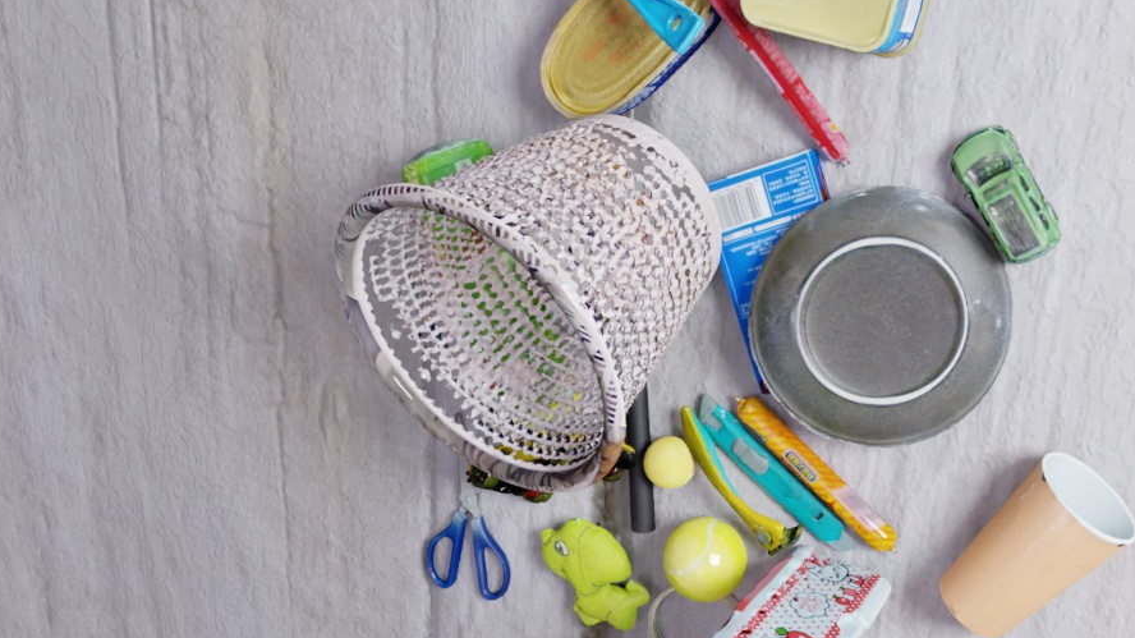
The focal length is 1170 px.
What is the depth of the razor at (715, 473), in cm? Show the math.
Opposite edges: (680, 415), (796, 541)
Actual span parallel to the image plane ≈ 12.9 cm
Span in pixels = √((796 - 680)² + (541 - 415)²) = 171 px
Depth = focal length · actual span / span in pixels = 1170 · 12.9 / 171 = 88.3 cm
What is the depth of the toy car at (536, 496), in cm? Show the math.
Opposite edges: (466, 481), (638, 458)
Actual span parallel to the image plane ≈ 13.7 cm
Span in pixels = √((638 - 466)² + (481 - 458)²) = 174 px
Depth = focal length · actual span / span in pixels = 1170 · 13.7 / 174 = 92.1 cm
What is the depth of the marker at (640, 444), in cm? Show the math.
Opposite edges: (637, 395), (645, 533)
Actual span parallel to the image plane ≈ 10.9 cm
Span in pixels = √((645 - 637)² + (533 - 395)²) = 138 px
Depth = focal length · actual span / span in pixels = 1170 · 10.9 / 138 = 92.4 cm
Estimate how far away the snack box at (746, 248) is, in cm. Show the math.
Opposite edges: (708, 183), (751, 357)
Actual span parallel to the image plane ≈ 12.6 cm
Span in pixels = √((751 - 708)² + (357 - 183)²) = 179 px
Depth = focal length · actual span / span in pixels = 1170 · 12.6 / 179 = 82.4 cm
